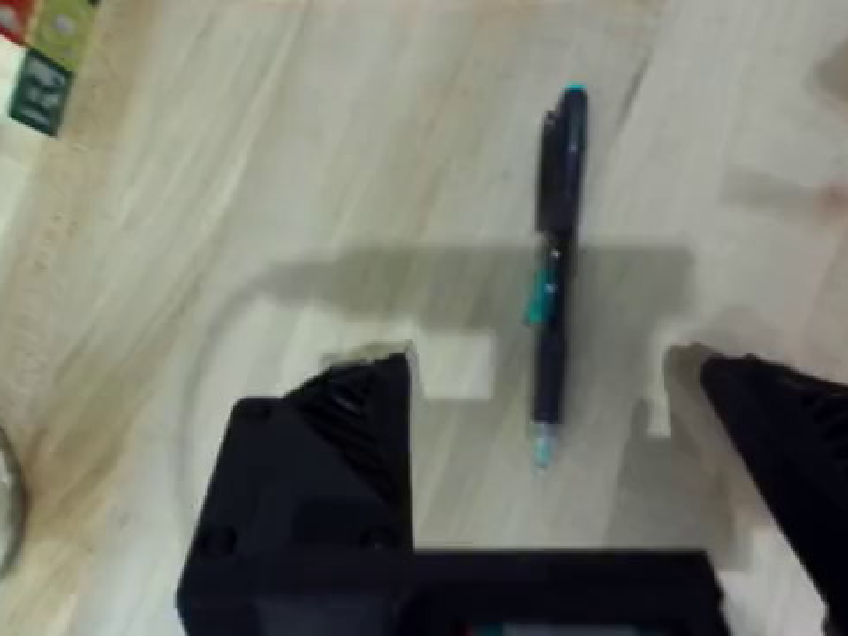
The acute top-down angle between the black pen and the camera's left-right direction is 85 degrees.
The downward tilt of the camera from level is 83 degrees.
